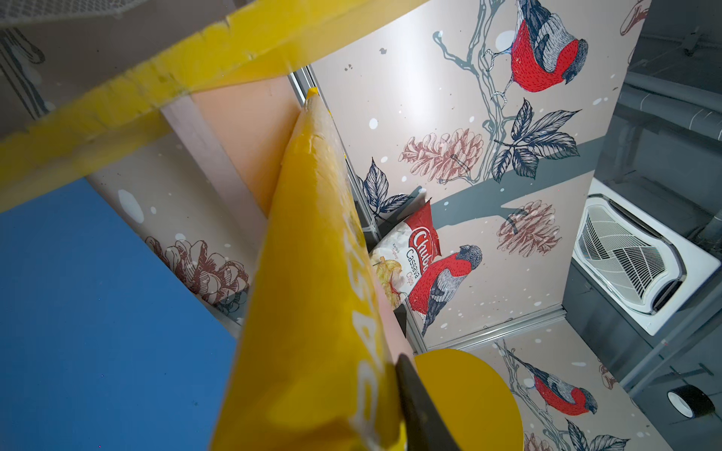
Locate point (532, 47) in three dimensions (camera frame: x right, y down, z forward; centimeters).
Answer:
(27.1, -25.2, 39.7)

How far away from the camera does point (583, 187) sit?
0.613 meters

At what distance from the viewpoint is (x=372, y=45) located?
354 mm

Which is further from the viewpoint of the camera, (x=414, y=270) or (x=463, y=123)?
(x=414, y=270)

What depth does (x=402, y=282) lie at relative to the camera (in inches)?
21.63

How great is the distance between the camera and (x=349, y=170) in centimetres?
46.0

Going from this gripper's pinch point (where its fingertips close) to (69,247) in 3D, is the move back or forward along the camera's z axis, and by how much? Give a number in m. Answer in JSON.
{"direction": "forward", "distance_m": 0.164}

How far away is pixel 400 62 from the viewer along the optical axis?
375 millimetres

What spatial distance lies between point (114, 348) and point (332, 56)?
0.415 meters

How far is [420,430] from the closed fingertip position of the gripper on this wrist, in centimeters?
3.6

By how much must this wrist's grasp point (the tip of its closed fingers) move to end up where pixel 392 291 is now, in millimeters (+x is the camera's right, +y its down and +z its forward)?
(70, 92, 444)

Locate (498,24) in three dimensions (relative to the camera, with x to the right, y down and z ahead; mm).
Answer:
(202, -265, 367)

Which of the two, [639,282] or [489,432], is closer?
[489,432]

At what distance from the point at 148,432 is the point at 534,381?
1019 millimetres

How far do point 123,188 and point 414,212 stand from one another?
517 millimetres

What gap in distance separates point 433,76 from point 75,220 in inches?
19.12

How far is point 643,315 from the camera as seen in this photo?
2009 millimetres

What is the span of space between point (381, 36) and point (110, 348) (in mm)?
470

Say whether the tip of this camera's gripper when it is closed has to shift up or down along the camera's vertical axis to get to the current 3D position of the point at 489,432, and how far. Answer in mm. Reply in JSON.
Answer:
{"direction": "down", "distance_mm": 237}

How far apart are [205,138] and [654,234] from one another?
2588mm

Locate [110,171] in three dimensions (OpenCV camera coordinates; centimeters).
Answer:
(-39.1, -7.0, 39.9)

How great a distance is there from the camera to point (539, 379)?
2.728 ft

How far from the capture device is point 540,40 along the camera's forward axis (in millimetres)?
393

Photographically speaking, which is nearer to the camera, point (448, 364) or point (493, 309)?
point (448, 364)

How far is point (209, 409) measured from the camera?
34.3 centimetres

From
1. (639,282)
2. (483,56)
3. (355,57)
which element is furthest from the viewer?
(639,282)

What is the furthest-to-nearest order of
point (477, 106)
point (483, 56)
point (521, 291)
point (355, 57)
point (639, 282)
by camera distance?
point (639, 282) → point (521, 291) → point (477, 106) → point (483, 56) → point (355, 57)
